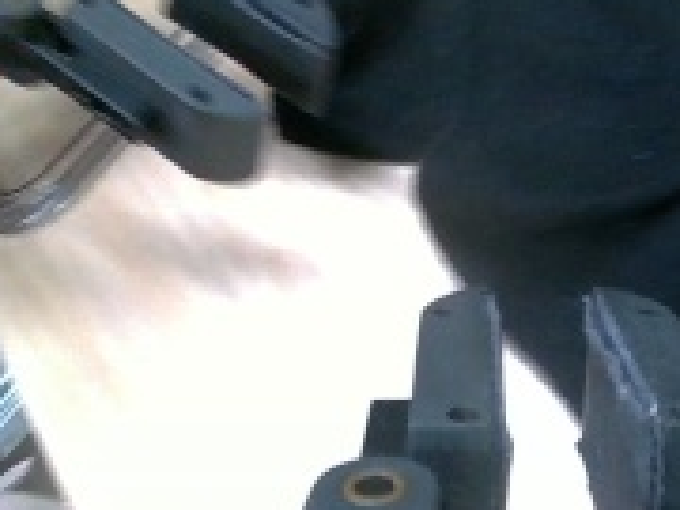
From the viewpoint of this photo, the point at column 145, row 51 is 15.0 centimetres away.
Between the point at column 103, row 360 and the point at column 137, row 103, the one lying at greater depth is the point at column 103, row 360.
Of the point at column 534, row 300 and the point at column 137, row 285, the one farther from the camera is the point at column 137, row 285.
